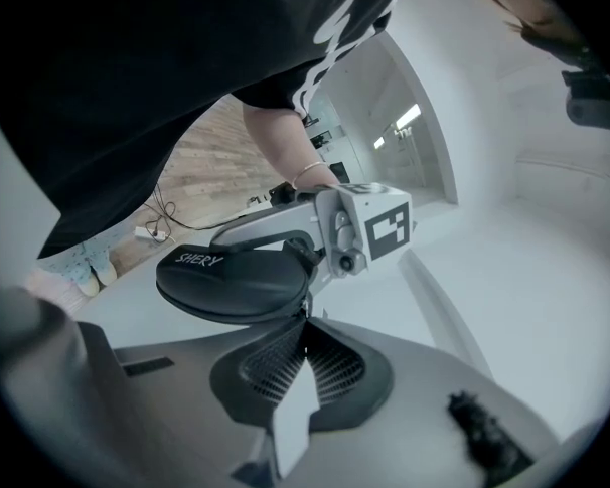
Looking through the camera, the spot at pixel (418, 291) is about 100.8 cm away.
Taking depth into account, the case located at (232, 276) and the spot at pixel (418, 291) are 135.7 cm apart.
Seen from the camera, the case located at (232, 276) lies at a depth of 10.3 cm.
When the spot at pixel (332, 198) and the spot at pixel (388, 287) are compared by camera distance, the farther is the spot at pixel (388, 287).
Relative to the camera, the spot at pixel (435, 204) sits at a depth of 132.7 cm.
